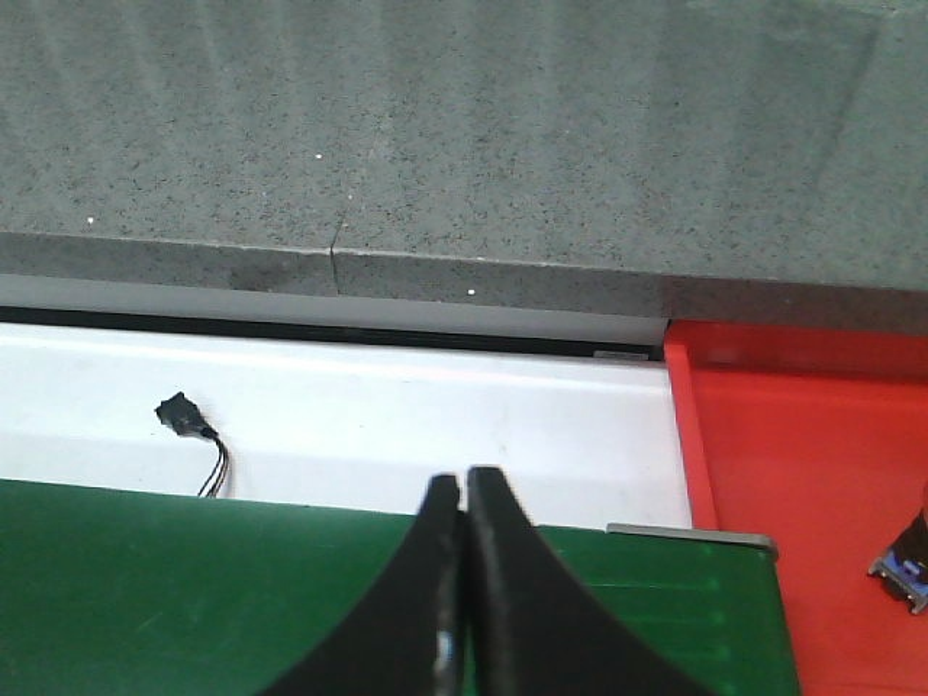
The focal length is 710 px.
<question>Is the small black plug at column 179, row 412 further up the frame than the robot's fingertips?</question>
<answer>Yes.</answer>
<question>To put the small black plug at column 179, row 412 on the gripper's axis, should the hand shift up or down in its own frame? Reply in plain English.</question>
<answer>To aim directly at the small black plug at column 179, row 412, the end effector must shift, in its own frame, down.</answer>
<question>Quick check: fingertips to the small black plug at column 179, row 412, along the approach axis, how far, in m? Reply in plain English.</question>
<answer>Counting only the direction the gripper points, the small black plug at column 179, row 412 is ahead of the jaw tips by 0.327 metres.</answer>
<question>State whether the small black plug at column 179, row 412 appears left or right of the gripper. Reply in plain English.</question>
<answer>To reach the small black plug at column 179, row 412, the hand has to go left.</answer>
